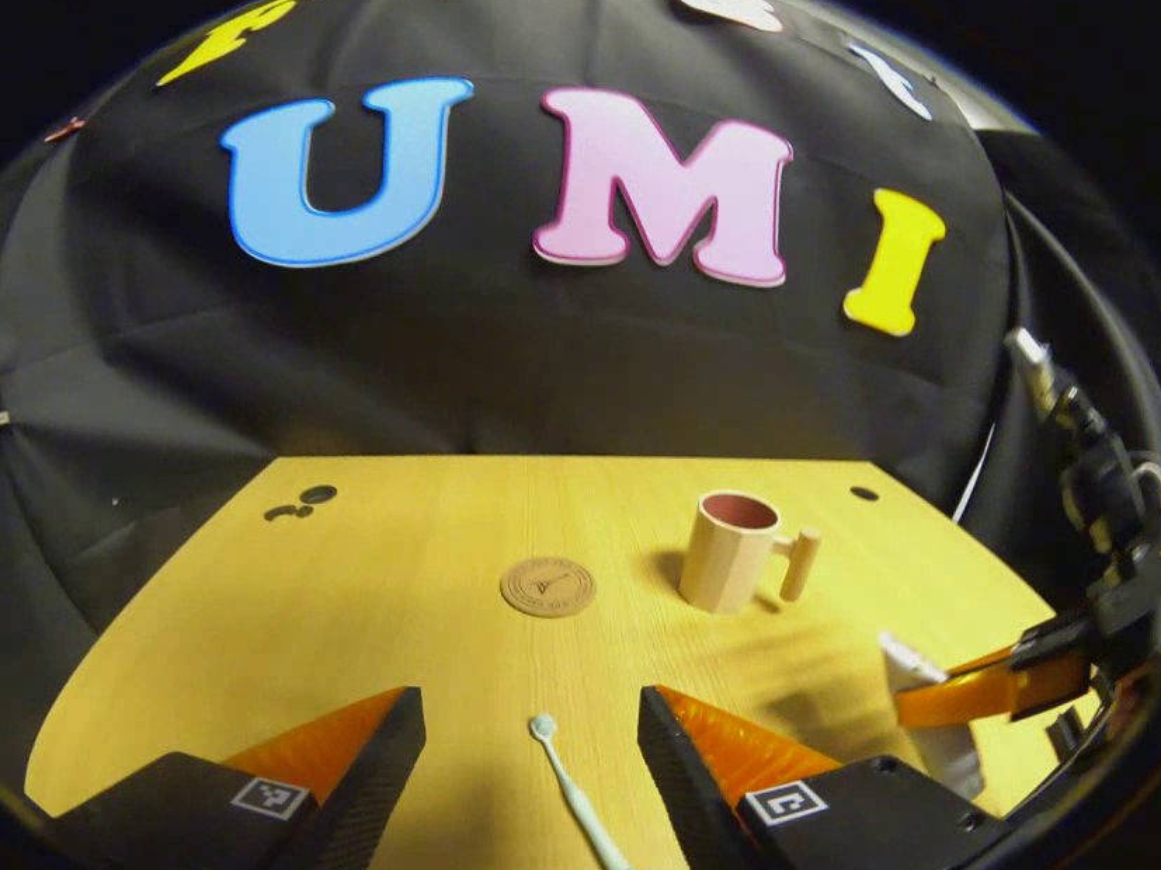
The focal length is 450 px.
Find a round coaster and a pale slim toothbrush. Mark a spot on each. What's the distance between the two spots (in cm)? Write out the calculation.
Round coaster: pixel (548, 585), depth: about 43.3 cm
Pale slim toothbrush: pixel (542, 726), depth: about 27.8 cm
Gap across the image: about 8.4 cm
Depth gap = 43.3 - 27.8 = 15.5 cm
Total distance = sqrt(gap across the image^2 + depth gap^2) = sqrt(8.4^2 + 15.5^2) = 17.6 cm
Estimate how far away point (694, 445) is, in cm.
66.5
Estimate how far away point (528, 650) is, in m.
0.36
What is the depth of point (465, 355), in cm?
56.6
